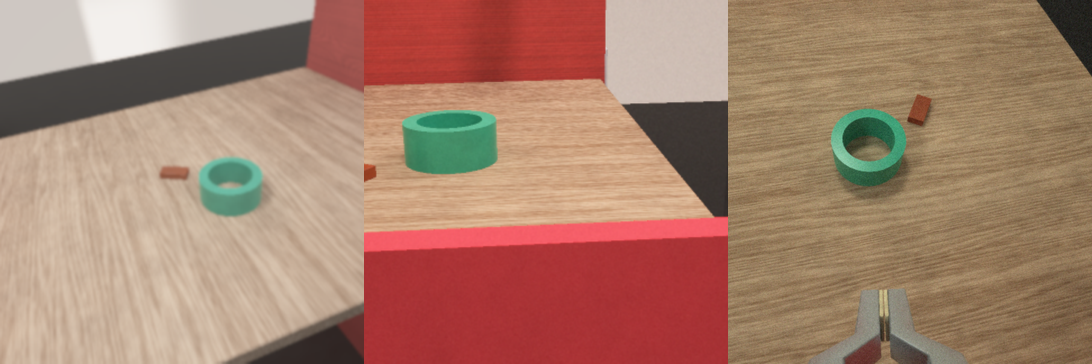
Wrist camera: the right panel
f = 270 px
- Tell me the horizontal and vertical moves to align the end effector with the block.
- 2.9 inches to the right, 2.3 inches up
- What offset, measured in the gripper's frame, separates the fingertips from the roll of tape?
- 0.2 inches to the left, 1.4 inches up, 12.4 inches forward
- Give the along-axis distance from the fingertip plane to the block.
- 14.0 inches
